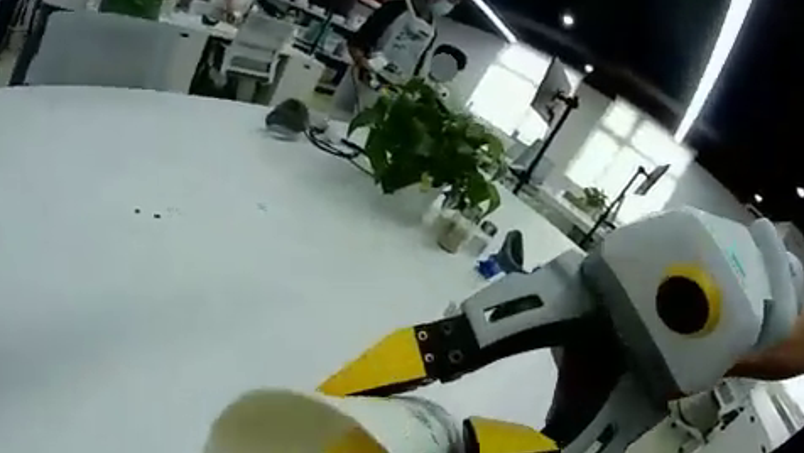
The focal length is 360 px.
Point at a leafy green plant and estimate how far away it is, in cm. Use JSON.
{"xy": [428, 144], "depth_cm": 72.5}
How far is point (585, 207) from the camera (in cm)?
399.0
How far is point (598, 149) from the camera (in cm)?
499.6
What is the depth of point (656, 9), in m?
2.61
